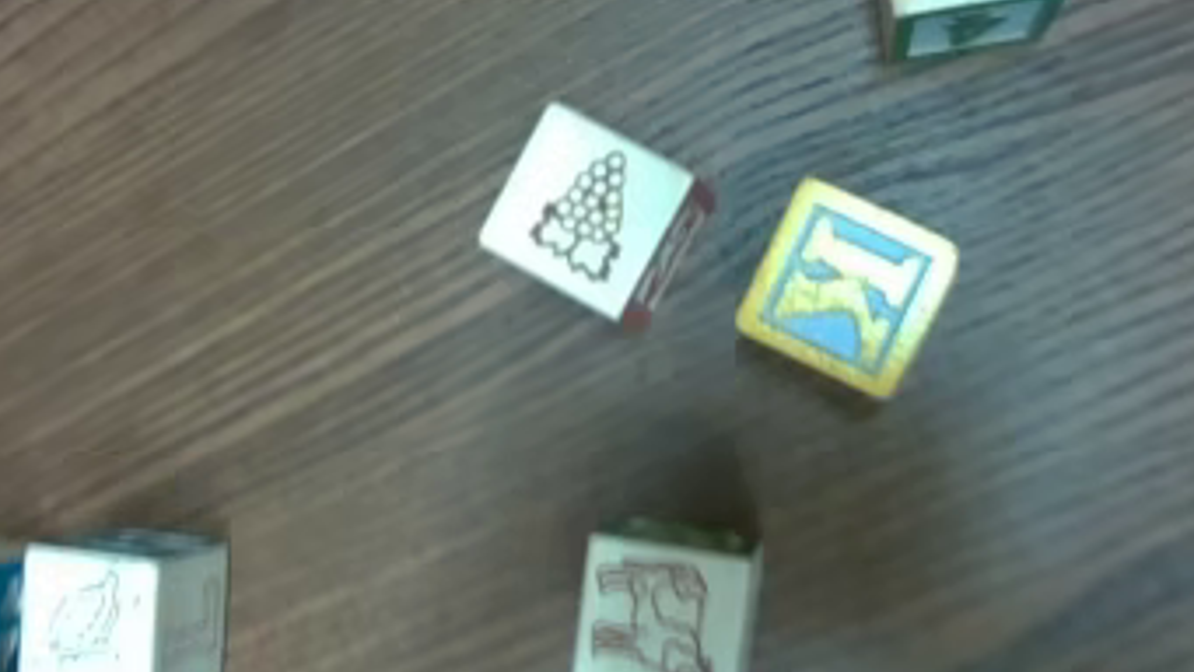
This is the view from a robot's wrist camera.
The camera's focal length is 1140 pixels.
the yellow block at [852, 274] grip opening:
3.1 cm
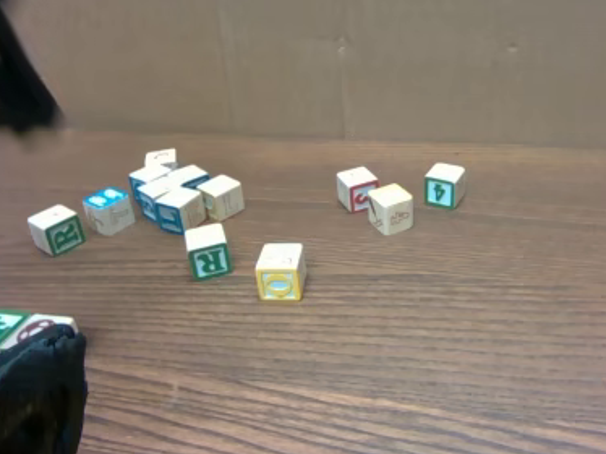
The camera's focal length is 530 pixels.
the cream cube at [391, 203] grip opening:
3.7 cm
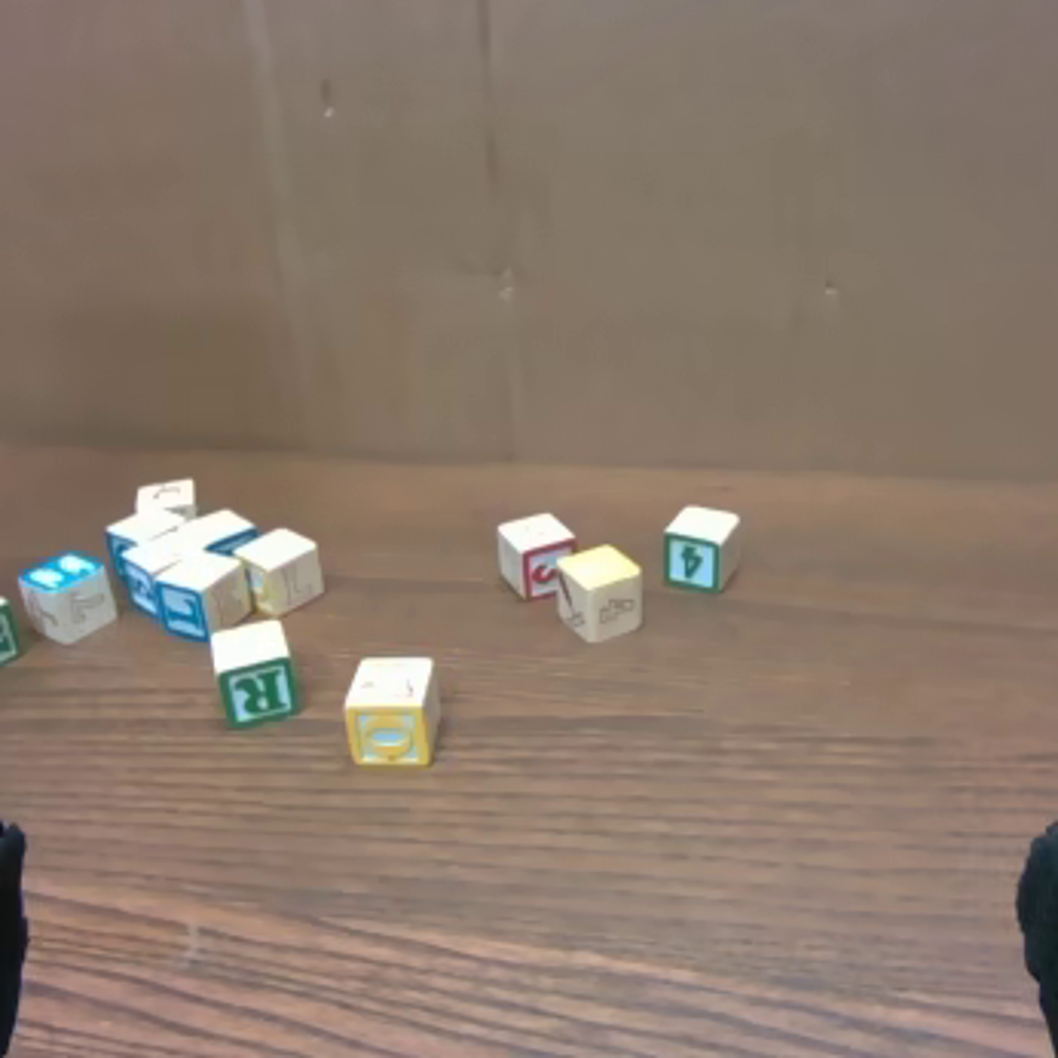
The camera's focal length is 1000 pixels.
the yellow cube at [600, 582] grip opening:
3.6 cm
